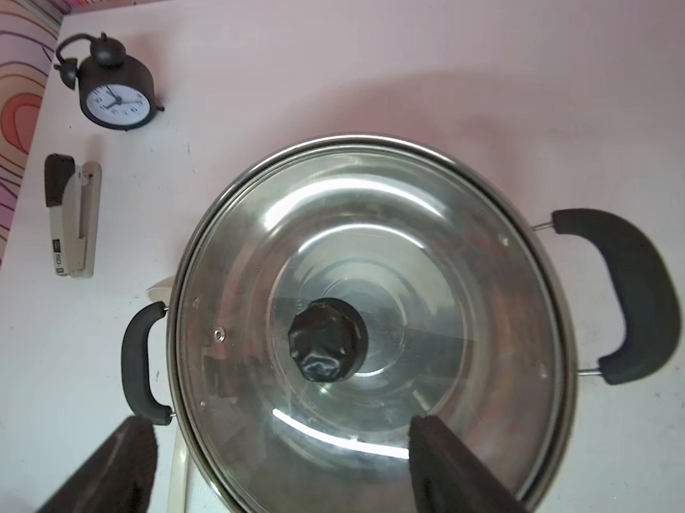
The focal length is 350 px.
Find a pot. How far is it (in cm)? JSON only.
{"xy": [355, 279], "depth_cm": 34.6}
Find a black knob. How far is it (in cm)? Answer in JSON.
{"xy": [327, 333], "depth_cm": 18.7}
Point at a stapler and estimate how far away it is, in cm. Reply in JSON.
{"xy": [73, 182], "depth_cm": 46.8}
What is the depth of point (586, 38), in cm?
31.7
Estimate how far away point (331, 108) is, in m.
0.387
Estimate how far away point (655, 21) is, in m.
0.301
